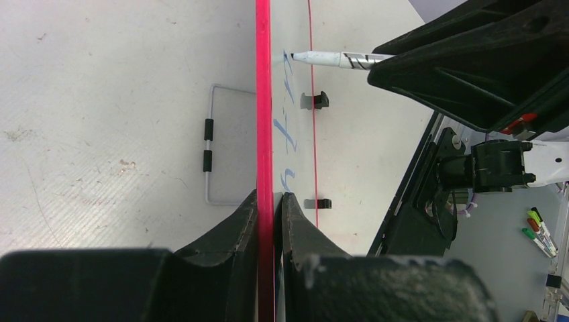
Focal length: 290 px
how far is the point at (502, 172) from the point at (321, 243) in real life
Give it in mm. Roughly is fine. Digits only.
476
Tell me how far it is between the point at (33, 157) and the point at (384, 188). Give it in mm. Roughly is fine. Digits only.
469
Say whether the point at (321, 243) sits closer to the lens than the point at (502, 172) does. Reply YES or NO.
YES.
